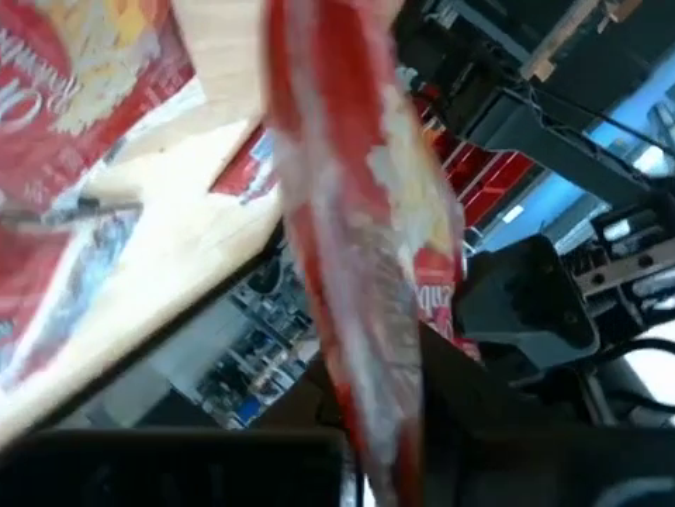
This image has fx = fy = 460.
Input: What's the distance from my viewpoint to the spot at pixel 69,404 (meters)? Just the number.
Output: 0.43
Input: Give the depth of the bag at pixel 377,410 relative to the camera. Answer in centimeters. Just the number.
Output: 7
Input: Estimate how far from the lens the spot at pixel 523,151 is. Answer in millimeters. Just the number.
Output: 478
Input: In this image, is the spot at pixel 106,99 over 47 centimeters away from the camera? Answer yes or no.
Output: No.
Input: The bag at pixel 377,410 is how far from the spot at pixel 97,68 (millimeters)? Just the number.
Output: 174
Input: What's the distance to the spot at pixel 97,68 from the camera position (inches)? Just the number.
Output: 7
